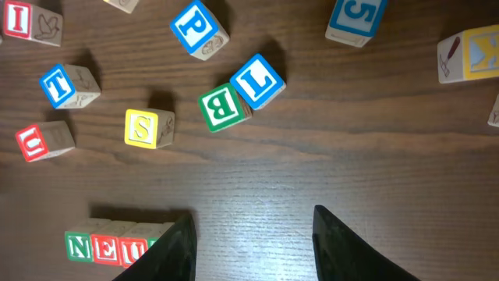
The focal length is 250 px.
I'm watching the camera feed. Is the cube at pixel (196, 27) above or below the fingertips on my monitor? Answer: In the frame, the cube at pixel (196, 27) is above the fingertips.
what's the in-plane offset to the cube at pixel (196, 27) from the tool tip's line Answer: The move is 3.8 centimeters to the left and 6.9 centimeters up.
